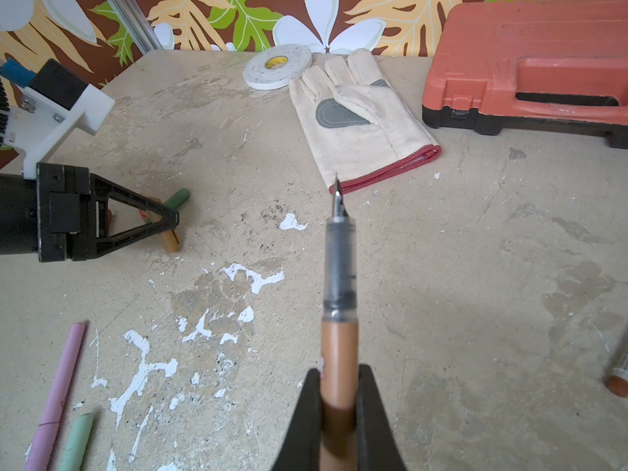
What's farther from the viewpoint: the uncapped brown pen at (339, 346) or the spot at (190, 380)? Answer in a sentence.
Of the two, the uncapped brown pen at (339, 346) and the spot at (190, 380), the farther is the spot at (190, 380).
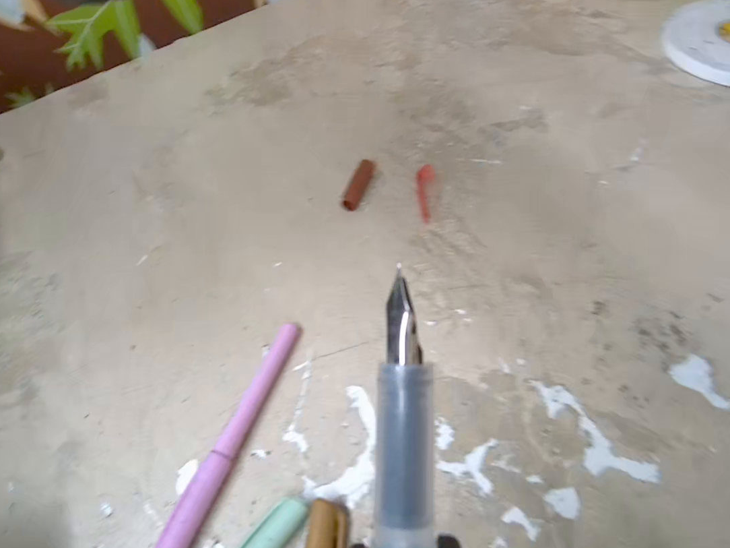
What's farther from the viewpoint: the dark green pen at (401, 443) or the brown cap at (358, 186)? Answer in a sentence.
Of the two, the dark green pen at (401, 443) and the brown cap at (358, 186), the farther is the brown cap.
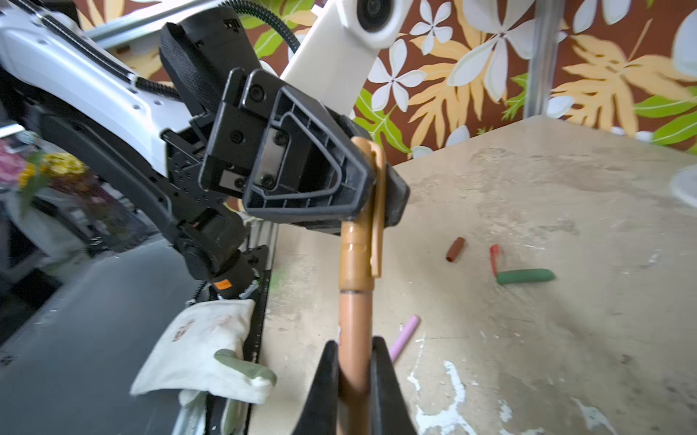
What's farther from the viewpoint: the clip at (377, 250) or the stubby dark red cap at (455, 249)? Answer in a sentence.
Of the two, the clip at (377, 250) and the stubby dark red cap at (455, 249), the farther is the stubby dark red cap.
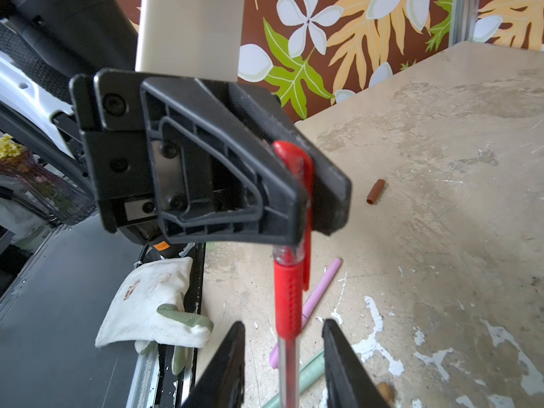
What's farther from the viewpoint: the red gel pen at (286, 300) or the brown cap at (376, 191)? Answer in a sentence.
Of the two, the red gel pen at (286, 300) and the brown cap at (376, 191), the farther is the brown cap.
